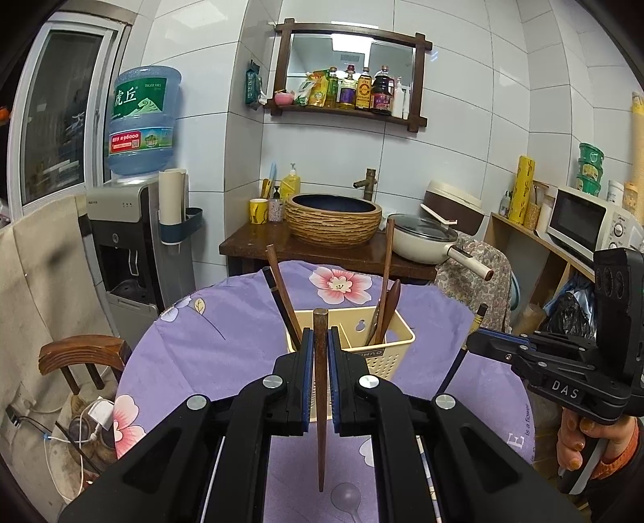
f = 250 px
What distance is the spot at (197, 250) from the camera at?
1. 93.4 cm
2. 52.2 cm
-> 1
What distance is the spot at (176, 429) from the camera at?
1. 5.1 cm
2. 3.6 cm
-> 1
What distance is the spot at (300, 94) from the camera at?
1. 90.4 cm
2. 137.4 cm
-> 1
